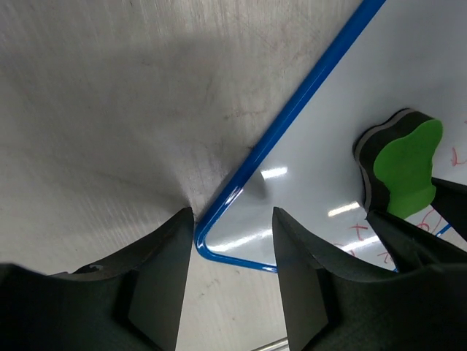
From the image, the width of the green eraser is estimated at 4.0 cm.
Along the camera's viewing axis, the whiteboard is 12.6 cm out.
